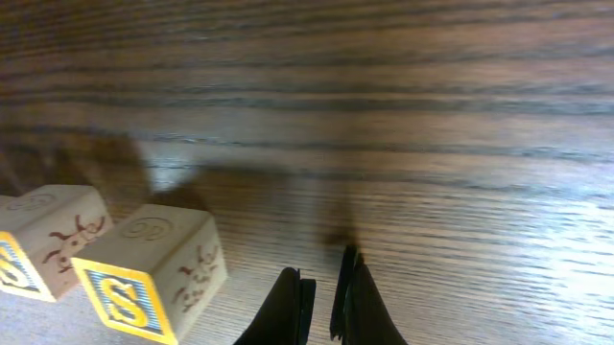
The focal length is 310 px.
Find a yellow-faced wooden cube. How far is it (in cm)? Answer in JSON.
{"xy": [150, 268], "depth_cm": 8.4}
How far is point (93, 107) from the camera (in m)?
0.106
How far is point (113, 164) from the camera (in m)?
0.115
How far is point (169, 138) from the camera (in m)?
0.102
